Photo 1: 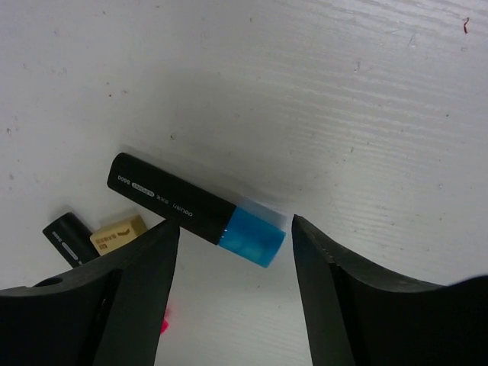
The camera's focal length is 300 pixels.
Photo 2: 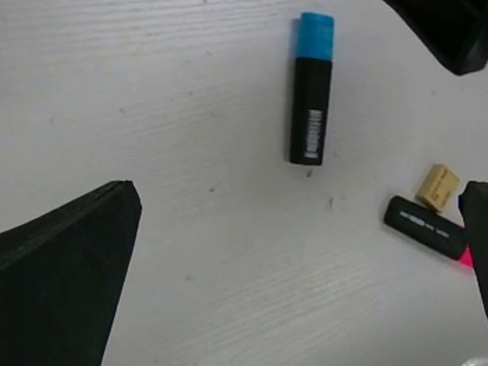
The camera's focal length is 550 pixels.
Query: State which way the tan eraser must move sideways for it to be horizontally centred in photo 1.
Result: Right
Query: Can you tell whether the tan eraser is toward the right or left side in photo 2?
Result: Right
